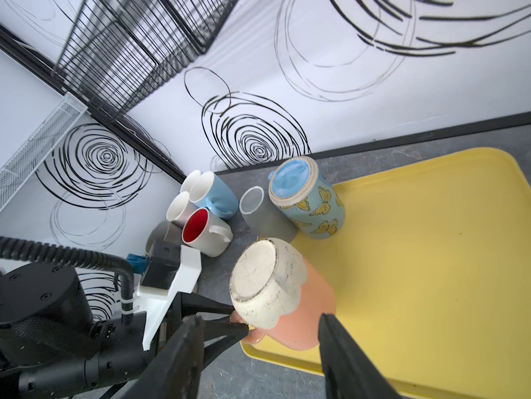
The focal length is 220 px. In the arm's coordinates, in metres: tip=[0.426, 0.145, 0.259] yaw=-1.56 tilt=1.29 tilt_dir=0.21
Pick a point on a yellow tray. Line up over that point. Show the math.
Yellow tray: at (445, 265)
Where the gripper would land: (388, 382)
Offset right in the picture ≈ 0.102 m
Offset up in the picture ≈ 0.096 m
Picture right, in the arm's axes = (cos(yaw), sin(yaw)) = (cos(-1.56), sin(-1.56)) = (0.011, -1.000)
Picture up, in the arm's axes = (-sin(yaw), cos(yaw)) = (1.000, 0.011)
Move = offset right · picture right + offset up · picture up = 0.102 · (0.011, -1.000) + 0.096 · (1.000, 0.011) = (0.097, -0.101) m
New position = tip + move = (0.426, 0.145) + (0.097, -0.101) = (0.523, 0.044) m
Distance to move = √(0.097² + (-0.101)²) = 0.140 m
Lined up to begin with (within 0.02 m)? 0.140 ≥ 0.02, so no
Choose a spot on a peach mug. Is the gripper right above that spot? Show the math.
Peach mug: at (282, 295)
Where the gripper would land: (388, 382)
Offset right in the picture ≈ -0.043 m
Offset up in the picture ≈ 0.053 m
Picture right, in the arm's axes = (cos(yaw), sin(yaw)) = (cos(-1.56), sin(-1.56)) = (0.011, -1.000)
Picture up, in the arm's axes = (-sin(yaw), cos(yaw)) = (1.000, 0.011)
Move = offset right · picture right + offset up · picture up = -0.043 · (0.011, -1.000) + 0.053 · (1.000, 0.011) = (0.053, 0.044) m
New position = tip + move = (0.426, 0.145) + (0.053, 0.044) = (0.479, 0.189) m
Distance to move = √(0.053² + 0.044²) = 0.069 m
Lined up (within 0.02 m)? 0.069 ≥ 0.02, so no
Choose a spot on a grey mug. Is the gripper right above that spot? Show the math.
Grey mug: at (264, 218)
Where the gripper would land: (388, 382)
Offset right in the picture ≈ -0.098 m
Offset up in the picture ≈ 0.203 m
Picture right, in the arm's axes = (cos(yaw), sin(yaw)) = (cos(-1.56), sin(-1.56)) = (0.011, -1.000)
Picture up, in the arm's axes = (-sin(yaw), cos(yaw)) = (1.000, 0.011)
Move = offset right · picture right + offset up · picture up = -0.098 · (0.011, -1.000) + 0.203 · (1.000, 0.011) = (0.202, 0.100) m
New position = tip + move = (0.426, 0.145) + (0.202, 0.100) = (0.628, 0.245) m
Distance to move = √(0.202² + 0.100²) = 0.225 m
Lined up (within 0.02 m)? 0.225 ≥ 0.02, so no
